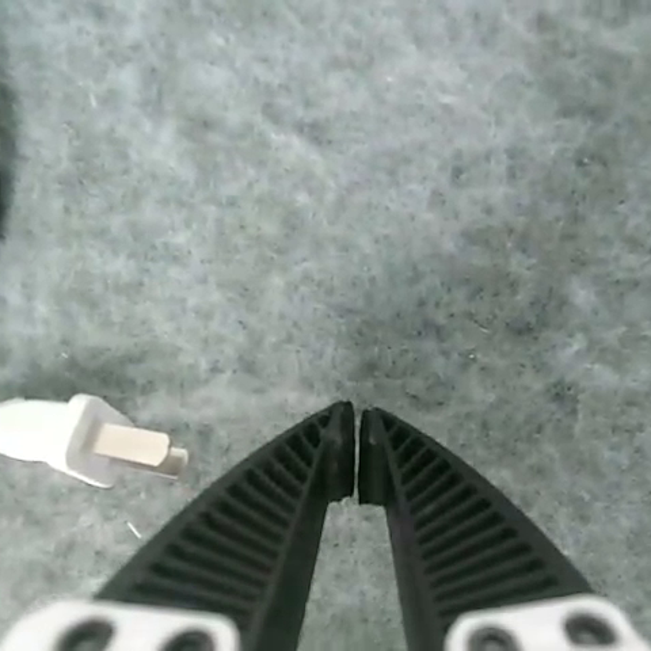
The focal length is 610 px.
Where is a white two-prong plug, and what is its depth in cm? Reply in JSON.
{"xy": [83, 437], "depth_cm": 11.7}
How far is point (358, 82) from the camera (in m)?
0.132
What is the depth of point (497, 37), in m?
0.133
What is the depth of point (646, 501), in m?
0.143
